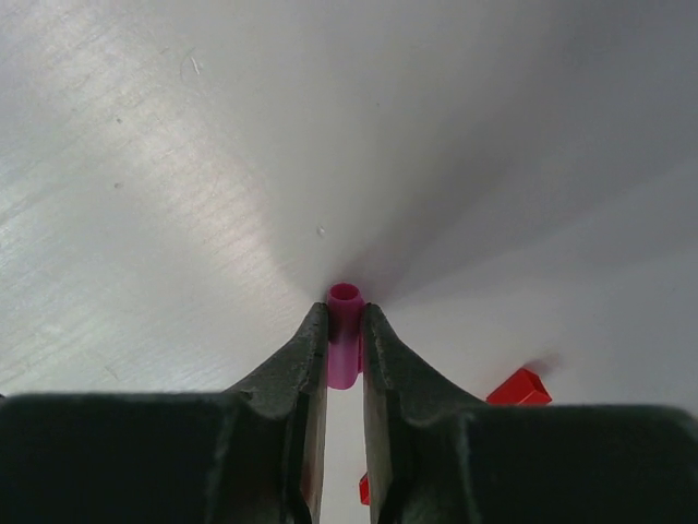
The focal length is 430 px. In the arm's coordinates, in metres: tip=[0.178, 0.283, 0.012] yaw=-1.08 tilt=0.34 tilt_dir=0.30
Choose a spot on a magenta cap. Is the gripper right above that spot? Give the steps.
Magenta cap: pixel (345, 302)
Where the gripper would land: (347, 310)
Offset right in the image: about -0.001 m
Offset up in the image: about 0.009 m
Image right, in the arm's axes = (cos(yaw), sin(yaw)) = (cos(-1.08), sin(-1.08)) = (0.471, -0.882)
Image up, in the arm's axes = (-sin(yaw), cos(yaw)) = (0.882, 0.471)
Move = offset right * image right + offset up * image up = -0.001 * (0.471, -0.882) + 0.009 * (0.882, 0.471) = (0.007, 0.005) m
Target = tip + move = (0.178, 0.283) + (0.007, 0.005) = (0.185, 0.288) m
Length of the move = sqrt(0.007^2 + 0.005^2) = 0.009 m
Lined up (within 0.02 m)? 0.009 < 0.02, so yes
